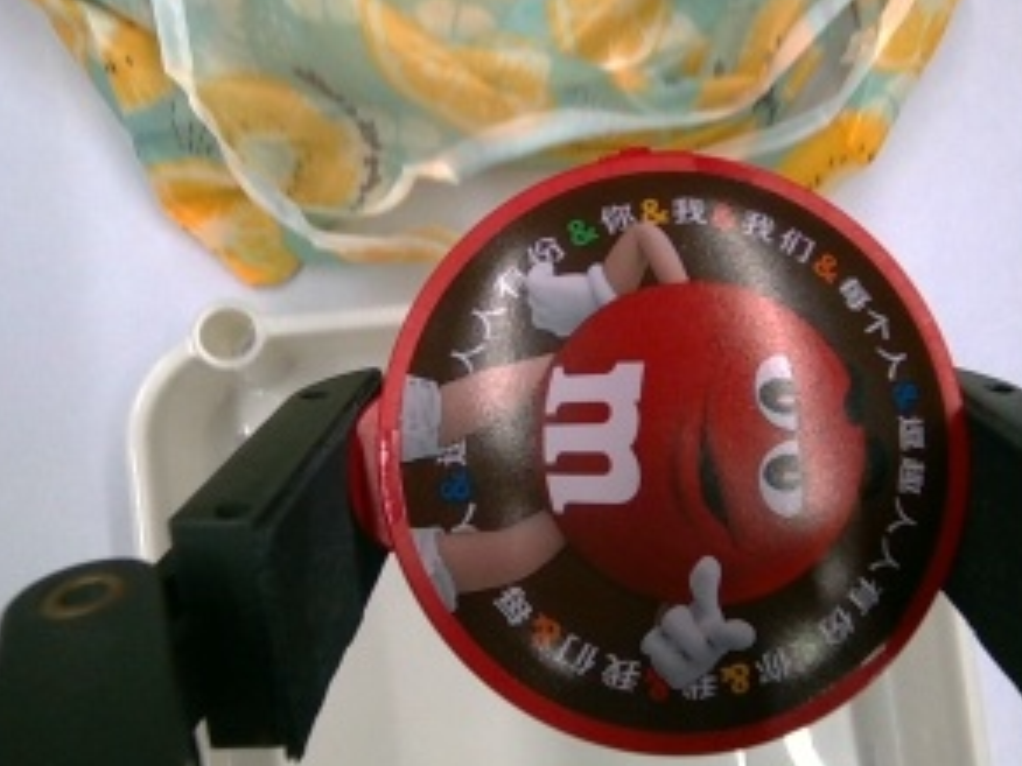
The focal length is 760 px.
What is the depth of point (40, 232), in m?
0.208
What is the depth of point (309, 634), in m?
0.072
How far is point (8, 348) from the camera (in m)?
0.204
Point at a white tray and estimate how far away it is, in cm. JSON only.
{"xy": [183, 403], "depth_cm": 18.8}
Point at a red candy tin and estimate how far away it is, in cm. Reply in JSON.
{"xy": [666, 449], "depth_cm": 8.0}
